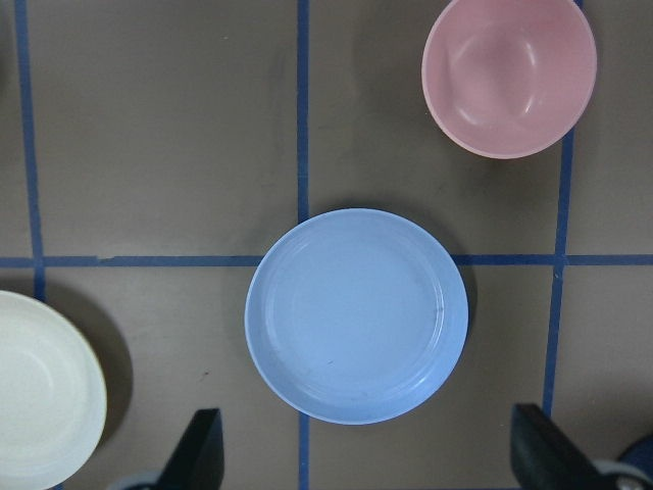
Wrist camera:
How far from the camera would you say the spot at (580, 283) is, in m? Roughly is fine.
0.45 m
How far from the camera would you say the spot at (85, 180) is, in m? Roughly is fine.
0.43 m
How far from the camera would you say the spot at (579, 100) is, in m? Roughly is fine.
0.38 m
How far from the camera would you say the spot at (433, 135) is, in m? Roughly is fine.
0.43 m
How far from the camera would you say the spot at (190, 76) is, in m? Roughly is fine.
0.42 m
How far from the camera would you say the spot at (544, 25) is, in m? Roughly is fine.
0.38 m
